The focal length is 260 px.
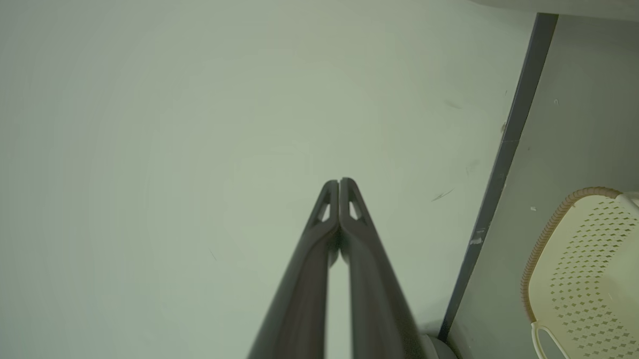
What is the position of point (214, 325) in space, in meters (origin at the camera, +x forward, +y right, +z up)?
(0.642, -0.264, -0.368)

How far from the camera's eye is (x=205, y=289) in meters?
0.610

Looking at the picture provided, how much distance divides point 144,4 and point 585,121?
74.7 centimetres

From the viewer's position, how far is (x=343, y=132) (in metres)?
0.554

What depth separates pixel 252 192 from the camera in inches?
22.10

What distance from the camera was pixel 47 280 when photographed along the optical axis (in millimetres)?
558

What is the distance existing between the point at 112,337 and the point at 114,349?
39 millimetres

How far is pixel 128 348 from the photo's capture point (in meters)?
0.634

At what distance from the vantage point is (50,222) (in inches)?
20.82

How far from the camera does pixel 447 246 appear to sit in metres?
0.653

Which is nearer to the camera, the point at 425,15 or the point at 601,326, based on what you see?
the point at 601,326

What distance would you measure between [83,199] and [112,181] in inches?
2.94

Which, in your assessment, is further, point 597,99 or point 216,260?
point 216,260

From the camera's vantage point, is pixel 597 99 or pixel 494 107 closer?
pixel 597 99

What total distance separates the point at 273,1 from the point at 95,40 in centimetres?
30.5

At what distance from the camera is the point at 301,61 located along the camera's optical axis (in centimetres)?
50.9

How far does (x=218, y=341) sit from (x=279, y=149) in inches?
20.79

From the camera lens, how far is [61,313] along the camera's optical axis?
584mm

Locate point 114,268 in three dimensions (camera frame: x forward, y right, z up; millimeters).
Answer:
(571, -453, -197)

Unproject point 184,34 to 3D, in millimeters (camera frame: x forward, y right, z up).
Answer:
(468, -228, 246)

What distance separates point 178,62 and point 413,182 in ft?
1.708
